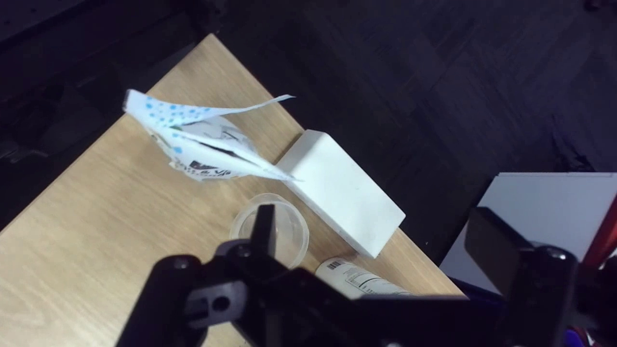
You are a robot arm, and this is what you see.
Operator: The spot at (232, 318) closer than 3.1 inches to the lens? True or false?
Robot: false
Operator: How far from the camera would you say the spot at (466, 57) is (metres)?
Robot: Somewhere near 1.736 metres.
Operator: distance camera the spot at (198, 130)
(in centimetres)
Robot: About 26.7 centimetres.
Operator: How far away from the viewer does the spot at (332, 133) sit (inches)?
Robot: Approximately 58.2 inches.
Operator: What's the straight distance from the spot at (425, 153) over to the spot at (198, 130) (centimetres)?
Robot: It comes to 153.3 centimetres.
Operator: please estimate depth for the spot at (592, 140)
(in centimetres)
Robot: Around 214.3 centimetres.
